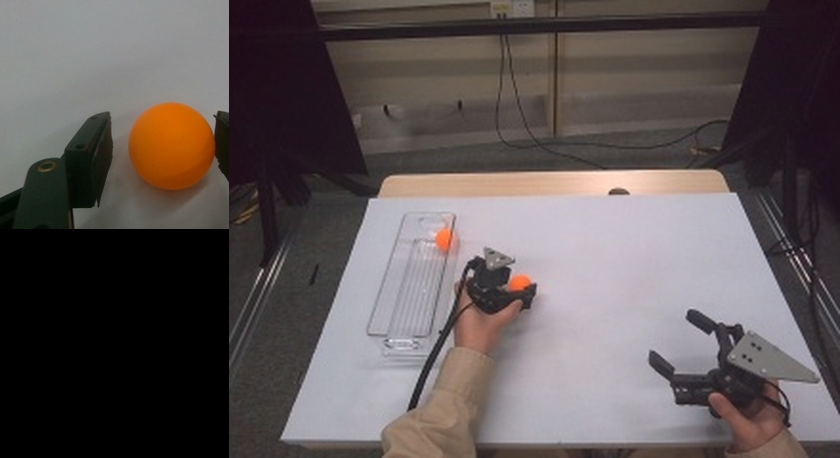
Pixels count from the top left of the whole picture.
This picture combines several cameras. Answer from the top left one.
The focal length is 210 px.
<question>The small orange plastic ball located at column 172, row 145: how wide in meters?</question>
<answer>about 0.036 meters</answer>
